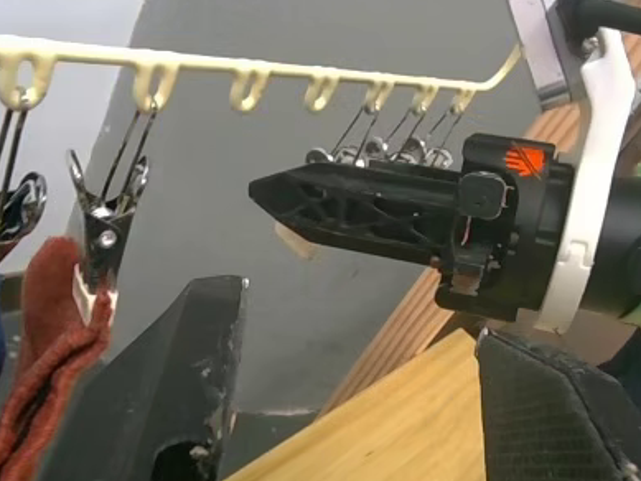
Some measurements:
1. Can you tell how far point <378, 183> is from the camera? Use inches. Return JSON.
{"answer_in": 8.2}
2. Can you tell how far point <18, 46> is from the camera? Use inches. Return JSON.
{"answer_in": 6.0}
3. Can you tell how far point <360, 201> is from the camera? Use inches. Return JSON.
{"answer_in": 8.1}
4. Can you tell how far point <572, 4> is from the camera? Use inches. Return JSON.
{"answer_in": 7.2}
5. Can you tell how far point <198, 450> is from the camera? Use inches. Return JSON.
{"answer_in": 2.4}
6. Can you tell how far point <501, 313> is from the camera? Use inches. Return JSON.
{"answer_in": 8.1}
